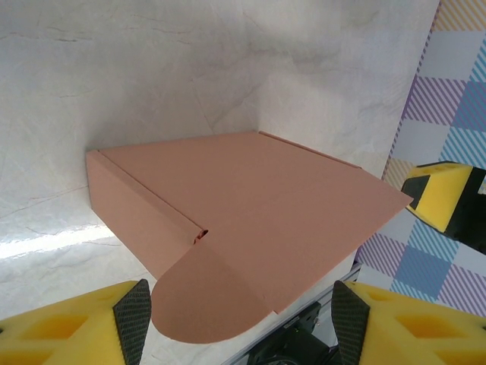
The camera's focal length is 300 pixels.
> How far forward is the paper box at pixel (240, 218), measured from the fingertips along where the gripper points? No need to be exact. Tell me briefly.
Estimated 4cm.
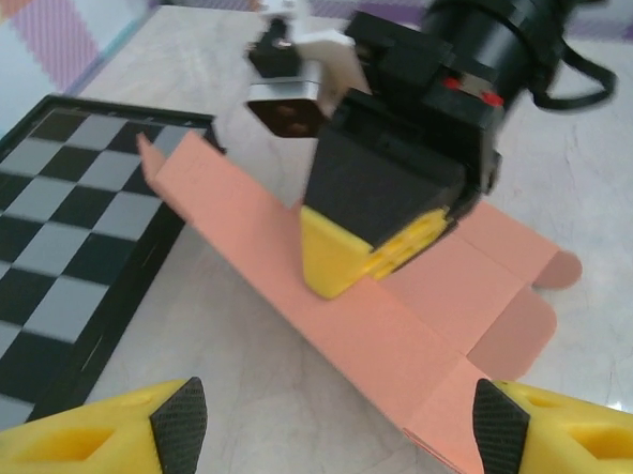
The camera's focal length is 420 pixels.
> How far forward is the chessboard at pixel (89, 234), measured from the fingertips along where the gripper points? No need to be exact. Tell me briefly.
Estimated 21cm.
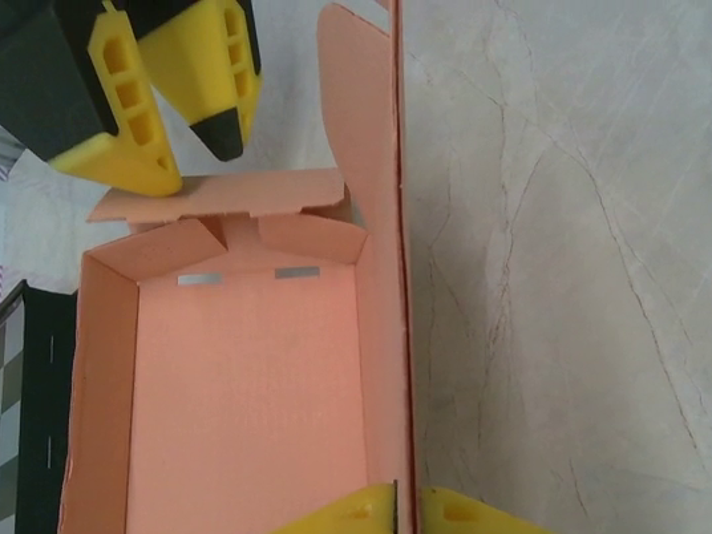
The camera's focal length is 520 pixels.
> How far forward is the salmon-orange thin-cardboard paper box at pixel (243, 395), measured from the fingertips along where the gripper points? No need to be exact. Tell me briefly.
Estimated 11cm.
